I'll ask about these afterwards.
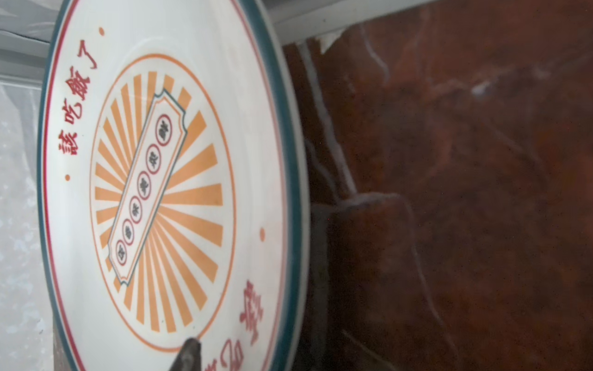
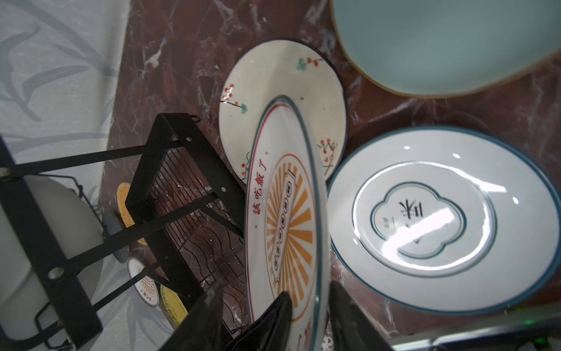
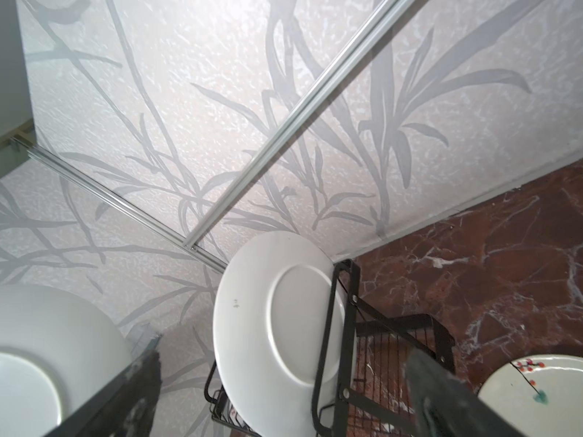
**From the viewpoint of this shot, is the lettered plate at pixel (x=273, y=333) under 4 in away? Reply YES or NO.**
NO.

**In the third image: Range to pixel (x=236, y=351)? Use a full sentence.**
Seen from the camera, pixel (x=236, y=351) lies at a depth of 8.3 in.

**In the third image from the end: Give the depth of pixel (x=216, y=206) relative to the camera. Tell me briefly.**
The depth of pixel (x=216, y=206) is 4.0 in.

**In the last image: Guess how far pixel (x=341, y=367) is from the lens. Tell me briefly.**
Measured from the camera, pixel (x=341, y=367) is 10.1 in away.

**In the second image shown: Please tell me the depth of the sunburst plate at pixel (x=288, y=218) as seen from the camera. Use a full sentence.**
The camera's distance to the sunburst plate at pixel (x=288, y=218) comes out to 5.5 in.

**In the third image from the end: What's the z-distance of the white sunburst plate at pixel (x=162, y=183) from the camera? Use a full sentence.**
The estimated depth of the white sunburst plate at pixel (x=162, y=183) from the camera is 4.8 in.

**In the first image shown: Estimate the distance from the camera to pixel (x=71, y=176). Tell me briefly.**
The depth of pixel (x=71, y=176) is 6.4 in.

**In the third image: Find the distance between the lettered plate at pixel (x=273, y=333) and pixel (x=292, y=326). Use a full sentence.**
A string stretched from the lettered plate at pixel (x=273, y=333) to pixel (x=292, y=326) would measure 1.0 in.

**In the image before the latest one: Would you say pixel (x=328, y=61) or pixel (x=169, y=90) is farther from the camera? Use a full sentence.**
Between pixel (x=169, y=90) and pixel (x=328, y=61), the one that lies farther from the camera is pixel (x=169, y=90).

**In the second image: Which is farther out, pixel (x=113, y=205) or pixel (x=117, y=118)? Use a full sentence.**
Between pixel (x=113, y=205) and pixel (x=117, y=118), the object deeper in the scene is pixel (x=113, y=205).

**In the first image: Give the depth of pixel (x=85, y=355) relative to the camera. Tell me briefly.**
Along the camera's viewing axis, pixel (x=85, y=355) is 5.6 in out.

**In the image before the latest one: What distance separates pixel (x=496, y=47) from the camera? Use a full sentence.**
The estimated depth of pixel (x=496, y=47) from the camera is 6.4 in.

